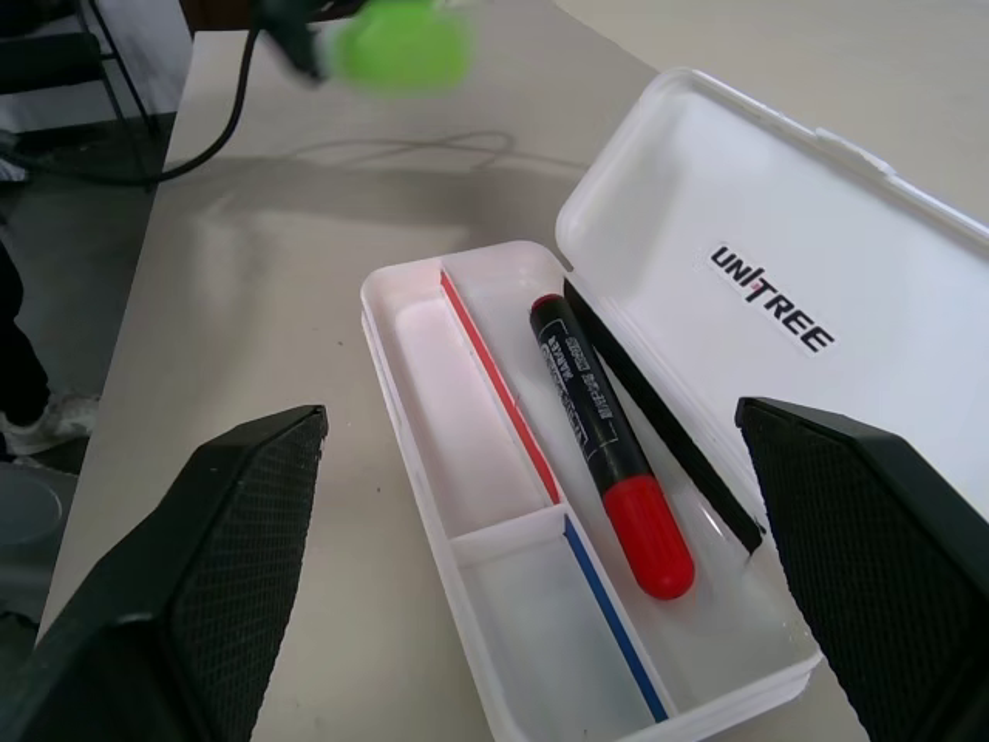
From the image, the width of the red marker at (608, 442) is estimated at 1.7 cm.
The distance from the camera to the red marker at (608, 442) comes out to 19.1 cm.
